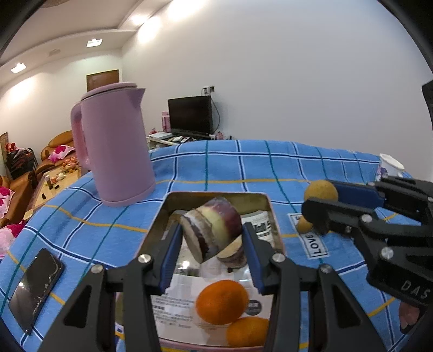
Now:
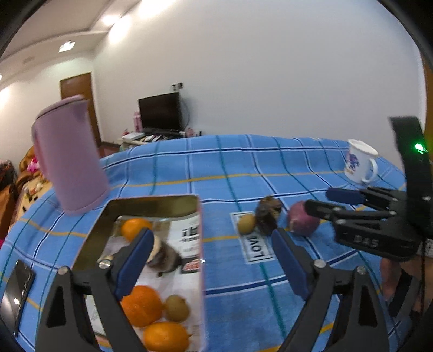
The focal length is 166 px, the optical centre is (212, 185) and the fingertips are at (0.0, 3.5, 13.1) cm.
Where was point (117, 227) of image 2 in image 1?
[173, 221]
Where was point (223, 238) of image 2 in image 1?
[285, 236]
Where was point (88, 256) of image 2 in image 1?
[146, 250]
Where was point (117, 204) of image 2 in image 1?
[176, 197]
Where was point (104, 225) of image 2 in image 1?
[162, 218]
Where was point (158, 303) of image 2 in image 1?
[244, 299]
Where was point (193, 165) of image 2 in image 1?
[245, 166]
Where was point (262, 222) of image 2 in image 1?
[318, 223]
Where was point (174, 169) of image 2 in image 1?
[226, 168]
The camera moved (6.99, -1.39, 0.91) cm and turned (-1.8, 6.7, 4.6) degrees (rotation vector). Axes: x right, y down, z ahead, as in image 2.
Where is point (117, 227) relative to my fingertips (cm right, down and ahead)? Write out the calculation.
Same point in image 1: (173, 221)
Lens distortion: too large to triangulate
Depth ≈ 23.2 cm
Right of the camera ≈ -15.4 cm
Down from the camera ≈ 6.8 cm
From the fingertips = (right, down, depth) - fingertips = (-15.4, 6.8, 23.2) - (0.0, 3.5, 13.1) = (-15.4, 3.3, 10.1) cm
Is that point where the fingertips would close? no
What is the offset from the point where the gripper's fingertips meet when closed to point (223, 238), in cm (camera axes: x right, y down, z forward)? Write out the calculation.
Same point in image 1: (285, 236)
Lens distortion: too large to triangulate
Depth ≈ 22.0 cm
Right of the camera ≈ 1.6 cm
Down from the camera ≈ 7.3 cm
From the fingertips = (right, down, depth) - fingertips = (1.6, 7.3, 22.0) - (0.0, 3.5, 13.1) = (1.6, 3.8, 8.9) cm
Is that point where the fingertips would close? no
